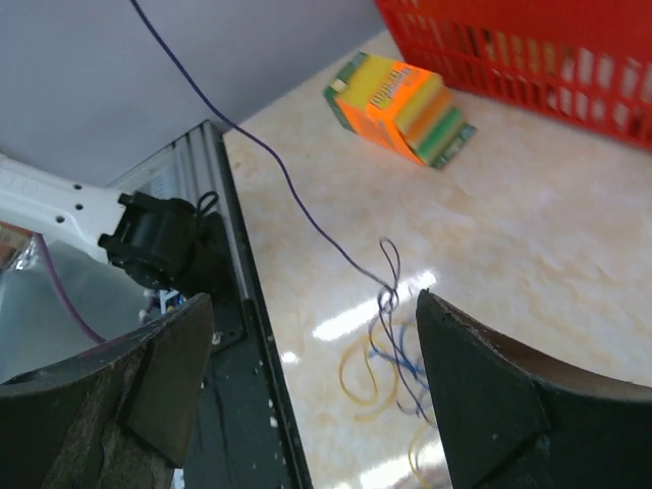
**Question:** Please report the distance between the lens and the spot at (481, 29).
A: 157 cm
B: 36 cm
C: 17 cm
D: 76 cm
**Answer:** B

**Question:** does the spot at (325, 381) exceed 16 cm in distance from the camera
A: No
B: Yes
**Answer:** B

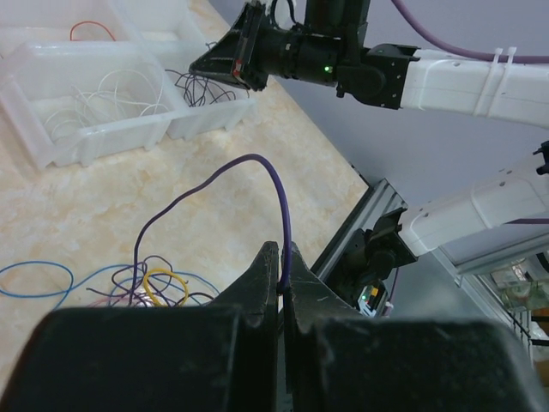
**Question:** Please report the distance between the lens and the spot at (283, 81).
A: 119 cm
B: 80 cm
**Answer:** B

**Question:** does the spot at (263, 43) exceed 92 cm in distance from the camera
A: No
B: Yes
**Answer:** A

